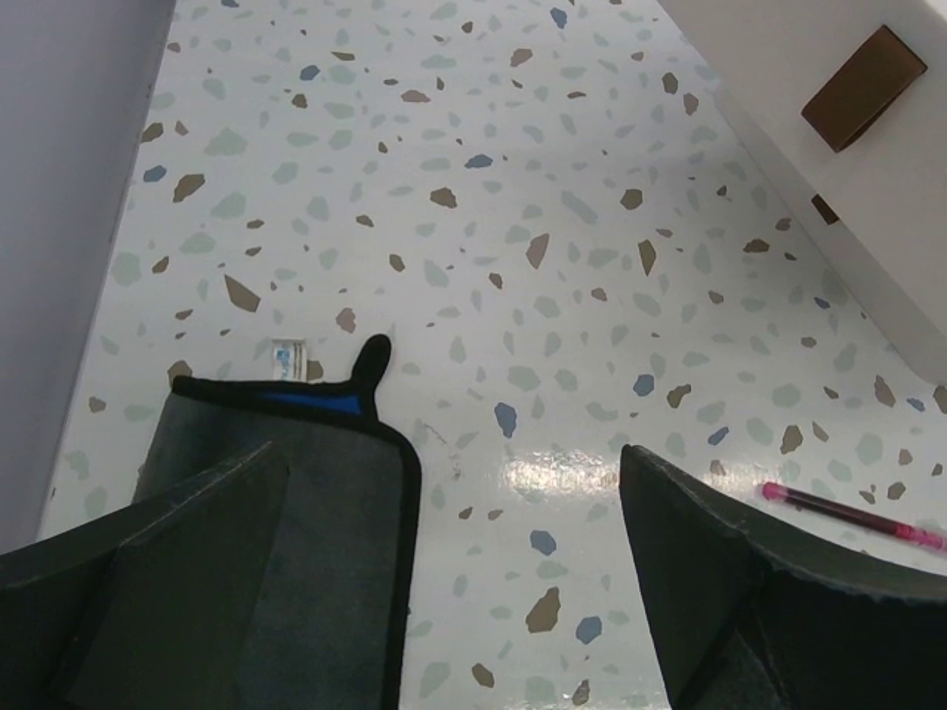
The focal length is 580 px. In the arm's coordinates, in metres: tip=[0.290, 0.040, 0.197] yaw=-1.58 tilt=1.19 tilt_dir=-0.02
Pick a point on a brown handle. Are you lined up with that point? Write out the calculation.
Brown handle: pixel (882, 67)
Going straight down, the gripper lands at: (453, 516)
Offset right in the image ≈ 0.136 m
Offset up in the image ≈ 0.123 m
Image right, in the arm's axes = (cos(yaw), sin(yaw)) = (cos(-1.58), sin(-1.58)) = (-0.009, -1.000)
Image up, in the arm's axes = (-sin(yaw), cos(yaw)) = (1.000, -0.009)
Move = offset right * image right + offset up * image up = 0.136 * (-0.009, -1.000) + 0.123 * (1.000, -0.009) = (0.122, -0.137) m
New position = tip + move = (0.290, 0.040) + (0.122, -0.137) = (0.412, -0.097) m
Distance to move = sqrt(0.122^2 + (-0.137)^2) = 0.183 m
Lined up (within 0.02 m)? 0.183 >= 0.02, so no
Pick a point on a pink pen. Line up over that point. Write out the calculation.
Pink pen: pixel (774, 491)
Going straight down, the gripper lands at: (453, 516)
Offset right in the image ≈ 0.188 m
Offset up in the image ≈ 0.014 m
Image right, in the arm's axes = (cos(yaw), sin(yaw)) = (cos(-1.58), sin(-1.58)) = (-0.009, -1.000)
Image up, in the arm's axes = (-sin(yaw), cos(yaw)) = (1.000, -0.009)
Move = offset right * image right + offset up * image up = 0.188 * (-0.009, -1.000) + 0.014 * (1.000, -0.009) = (0.012, -0.188) m
New position = tip + move = (0.290, 0.040) + (0.012, -0.188) = (0.302, -0.148) m
Distance to move = sqrt(0.012^2 + (-0.188)^2) = 0.188 m
Lined up already (within 0.02 m)? 0.188 >= 0.02, so no
